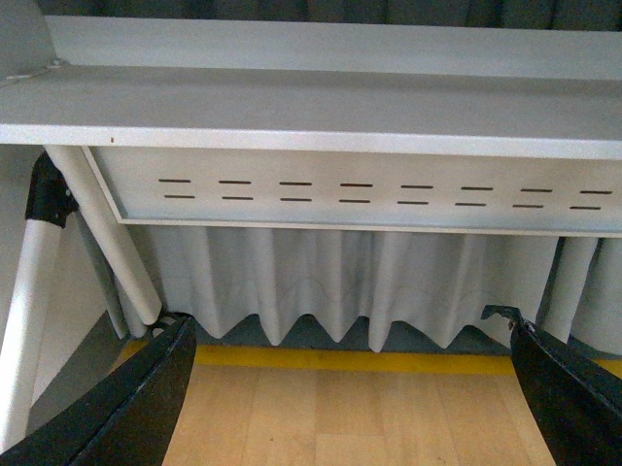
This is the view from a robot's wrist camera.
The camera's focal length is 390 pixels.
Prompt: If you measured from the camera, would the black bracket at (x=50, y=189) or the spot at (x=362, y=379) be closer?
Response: Of the spot at (x=362, y=379) and the black bracket at (x=50, y=189), the one nearer the lens is the black bracket at (x=50, y=189).

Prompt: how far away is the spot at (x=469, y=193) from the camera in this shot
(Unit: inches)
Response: The distance between the camera and the spot at (x=469, y=193) comes out to 22.4 inches.

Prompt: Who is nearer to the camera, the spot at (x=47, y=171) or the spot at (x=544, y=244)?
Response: Between the spot at (x=47, y=171) and the spot at (x=544, y=244), the one that comes first in depth is the spot at (x=47, y=171).

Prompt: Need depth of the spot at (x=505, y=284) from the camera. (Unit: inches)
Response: The range from the camera to the spot at (x=505, y=284) is 28.3 inches.

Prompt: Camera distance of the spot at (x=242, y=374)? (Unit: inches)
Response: The z-distance from the camera to the spot at (x=242, y=374) is 30.7 inches.

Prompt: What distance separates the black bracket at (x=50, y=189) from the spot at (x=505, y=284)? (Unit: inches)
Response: The distance from the black bracket at (x=50, y=189) to the spot at (x=505, y=284) is 29.9 inches.

